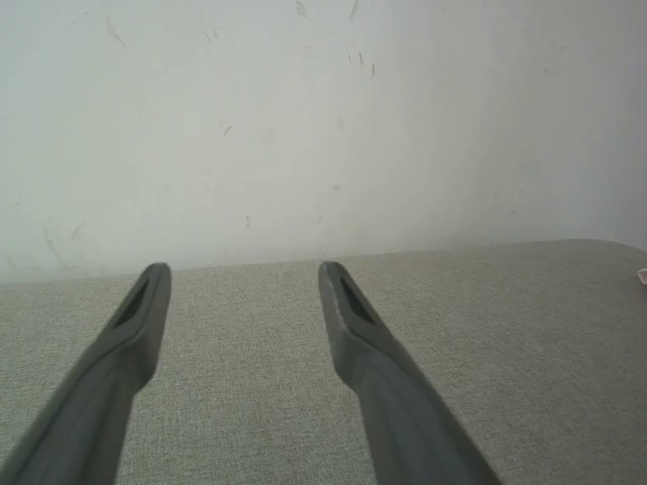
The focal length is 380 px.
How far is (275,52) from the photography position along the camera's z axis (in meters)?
0.430

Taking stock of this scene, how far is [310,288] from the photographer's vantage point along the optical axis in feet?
1.218

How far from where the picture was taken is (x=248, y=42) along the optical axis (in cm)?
41.6

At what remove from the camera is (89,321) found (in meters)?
0.290

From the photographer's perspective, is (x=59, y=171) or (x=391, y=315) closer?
(x=391, y=315)

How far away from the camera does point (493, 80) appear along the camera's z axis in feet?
1.765

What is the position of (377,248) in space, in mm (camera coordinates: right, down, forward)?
(81, 9, 612)

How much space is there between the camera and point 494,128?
574mm

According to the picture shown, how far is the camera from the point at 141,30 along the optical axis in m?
0.372

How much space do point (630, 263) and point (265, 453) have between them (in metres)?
0.501

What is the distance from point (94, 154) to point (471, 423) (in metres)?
0.455

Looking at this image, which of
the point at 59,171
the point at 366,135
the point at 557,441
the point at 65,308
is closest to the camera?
the point at 557,441

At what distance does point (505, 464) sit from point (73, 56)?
51.0 cm

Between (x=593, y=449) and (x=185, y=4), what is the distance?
1.655ft

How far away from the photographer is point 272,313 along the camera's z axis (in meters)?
0.327

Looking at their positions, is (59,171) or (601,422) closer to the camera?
(601,422)

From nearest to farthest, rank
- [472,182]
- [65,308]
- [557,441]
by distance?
[557,441]
[65,308]
[472,182]

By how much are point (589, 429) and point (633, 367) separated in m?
0.098

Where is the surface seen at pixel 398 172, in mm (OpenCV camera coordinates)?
(104, -100, 559)

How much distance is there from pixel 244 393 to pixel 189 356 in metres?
0.054

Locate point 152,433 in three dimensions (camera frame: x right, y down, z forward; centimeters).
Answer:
(-10.1, 11.5, 20.9)

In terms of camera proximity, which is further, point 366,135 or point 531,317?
point 366,135

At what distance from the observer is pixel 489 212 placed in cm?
64.7
